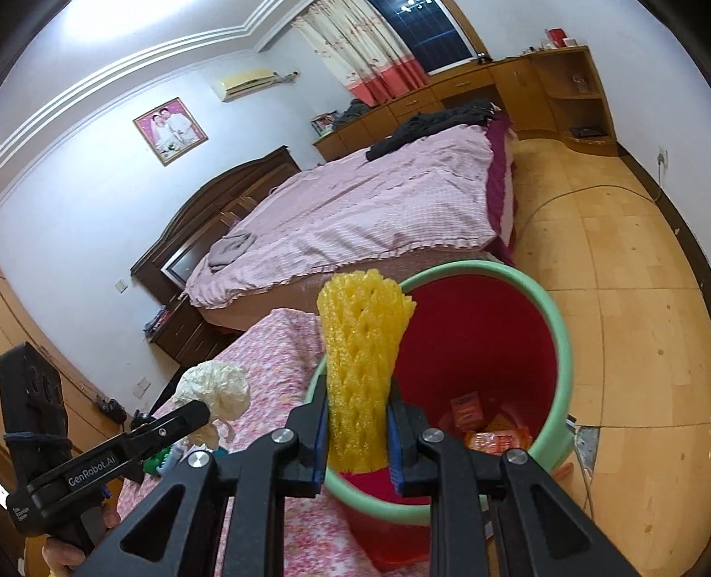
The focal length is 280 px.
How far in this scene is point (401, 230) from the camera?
63.6cm

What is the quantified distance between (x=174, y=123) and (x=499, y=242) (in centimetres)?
291.9

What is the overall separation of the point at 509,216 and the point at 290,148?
9.228ft

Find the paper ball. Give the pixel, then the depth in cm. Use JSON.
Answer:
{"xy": [215, 390], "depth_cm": 16.7}

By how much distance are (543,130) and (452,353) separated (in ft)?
8.486

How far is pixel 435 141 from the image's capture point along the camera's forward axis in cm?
107.7

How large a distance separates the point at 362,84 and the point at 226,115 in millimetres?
1514

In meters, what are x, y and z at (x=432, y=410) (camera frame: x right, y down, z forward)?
(0.117, 0.182, 0.384)

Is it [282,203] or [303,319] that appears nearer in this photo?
[303,319]

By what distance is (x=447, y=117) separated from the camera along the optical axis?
1276mm

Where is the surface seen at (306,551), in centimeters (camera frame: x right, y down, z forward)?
(-4.0, 20.8, 14.7)

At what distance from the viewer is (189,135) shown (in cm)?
208.7

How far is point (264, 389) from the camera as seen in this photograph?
341 mm

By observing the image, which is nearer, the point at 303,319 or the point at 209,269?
the point at 303,319

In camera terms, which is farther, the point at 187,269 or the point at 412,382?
the point at 187,269

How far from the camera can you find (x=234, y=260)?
158.0 cm

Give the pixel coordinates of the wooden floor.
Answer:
(628,314)

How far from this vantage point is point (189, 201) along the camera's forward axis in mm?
2079

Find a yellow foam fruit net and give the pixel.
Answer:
(361, 360)

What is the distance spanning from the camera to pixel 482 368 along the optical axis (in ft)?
1.138
